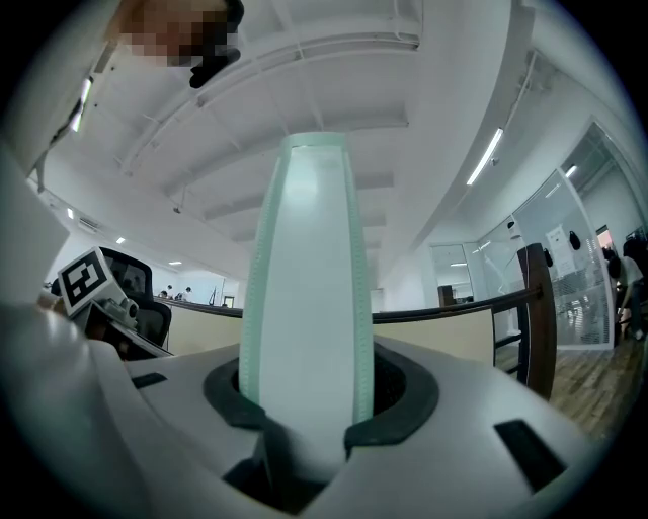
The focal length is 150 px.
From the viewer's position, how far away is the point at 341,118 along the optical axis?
1846 millimetres

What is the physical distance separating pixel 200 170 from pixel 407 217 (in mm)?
4296

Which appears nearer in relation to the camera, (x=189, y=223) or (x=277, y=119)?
(x=277, y=119)

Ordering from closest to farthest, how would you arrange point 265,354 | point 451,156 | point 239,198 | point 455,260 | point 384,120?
point 265,354 < point 451,156 < point 384,120 < point 455,260 < point 239,198

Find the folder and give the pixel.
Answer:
(309, 305)

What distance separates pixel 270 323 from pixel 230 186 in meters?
3.963

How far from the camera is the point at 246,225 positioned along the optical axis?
4486 mm

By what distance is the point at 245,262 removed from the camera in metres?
5.869

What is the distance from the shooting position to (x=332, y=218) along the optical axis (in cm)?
8.3

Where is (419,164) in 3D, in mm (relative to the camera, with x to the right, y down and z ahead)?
(1367, -1296, 1728)

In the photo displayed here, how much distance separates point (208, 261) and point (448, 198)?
6208 mm

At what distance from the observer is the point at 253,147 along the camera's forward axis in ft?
7.443

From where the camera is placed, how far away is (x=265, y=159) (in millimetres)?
2464

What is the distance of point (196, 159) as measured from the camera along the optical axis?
2.242 meters

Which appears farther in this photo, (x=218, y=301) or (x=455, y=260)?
(x=218, y=301)

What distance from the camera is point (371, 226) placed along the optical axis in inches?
167.91

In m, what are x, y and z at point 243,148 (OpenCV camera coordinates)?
(-1.439, -2.005, 2.281)

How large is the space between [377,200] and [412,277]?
198.7 centimetres
